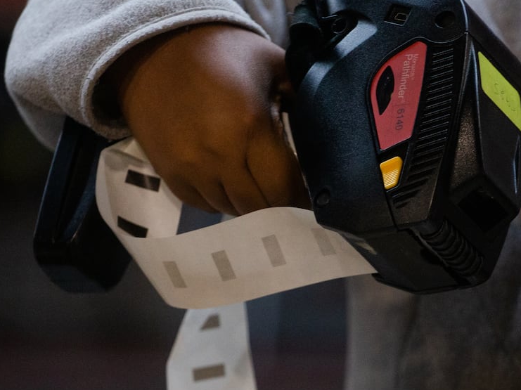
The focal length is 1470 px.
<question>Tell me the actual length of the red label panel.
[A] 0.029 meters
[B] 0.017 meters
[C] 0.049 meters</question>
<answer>C</answer>
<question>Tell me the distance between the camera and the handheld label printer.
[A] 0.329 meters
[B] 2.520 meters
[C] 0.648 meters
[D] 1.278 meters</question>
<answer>C</answer>
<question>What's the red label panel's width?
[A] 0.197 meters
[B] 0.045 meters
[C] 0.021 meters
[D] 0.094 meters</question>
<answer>C</answer>
